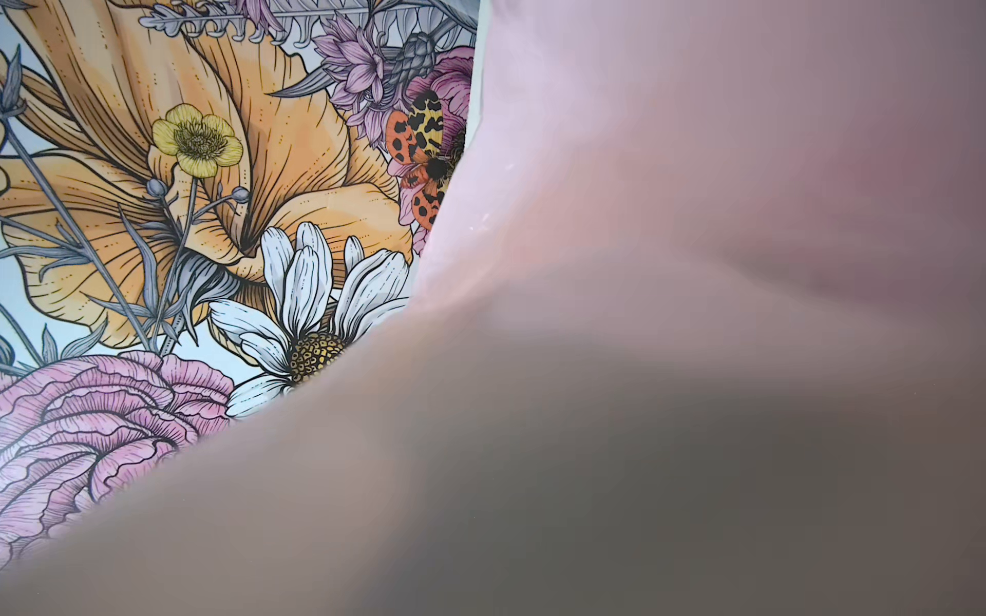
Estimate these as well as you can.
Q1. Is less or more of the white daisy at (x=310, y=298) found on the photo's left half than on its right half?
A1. more

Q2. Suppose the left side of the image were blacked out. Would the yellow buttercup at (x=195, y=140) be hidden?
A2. yes

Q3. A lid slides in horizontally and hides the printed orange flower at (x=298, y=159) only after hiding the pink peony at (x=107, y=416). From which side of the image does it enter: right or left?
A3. left

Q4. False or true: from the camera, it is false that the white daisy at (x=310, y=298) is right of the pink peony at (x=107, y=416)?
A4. false

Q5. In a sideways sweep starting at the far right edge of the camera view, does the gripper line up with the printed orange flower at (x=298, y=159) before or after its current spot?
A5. after

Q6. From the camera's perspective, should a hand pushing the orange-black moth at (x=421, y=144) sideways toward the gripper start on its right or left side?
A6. left

